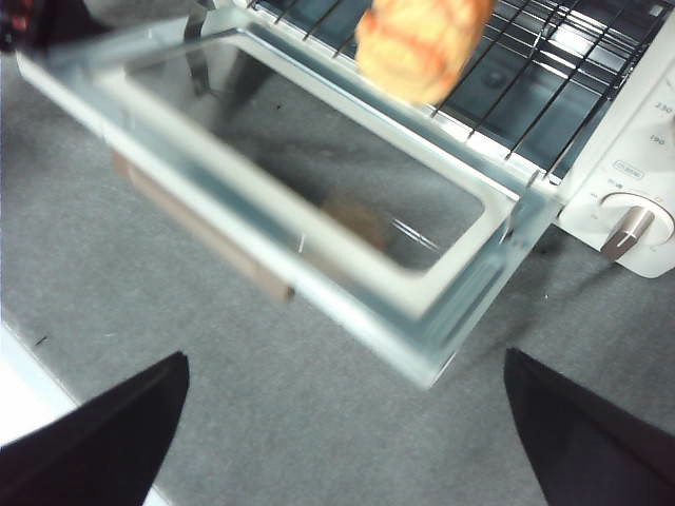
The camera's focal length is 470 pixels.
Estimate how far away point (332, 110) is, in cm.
38.3
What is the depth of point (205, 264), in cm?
34.9
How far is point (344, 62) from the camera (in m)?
0.337
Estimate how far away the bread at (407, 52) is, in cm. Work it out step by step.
Physical size ~ 6.2 cm
Edges: (357, 52), (471, 52)
Size in the image = 471 - 357 = 114 px
Distance = focal length * physical size / size in the image = 470 * 6.2 / 114 = 25.6 cm
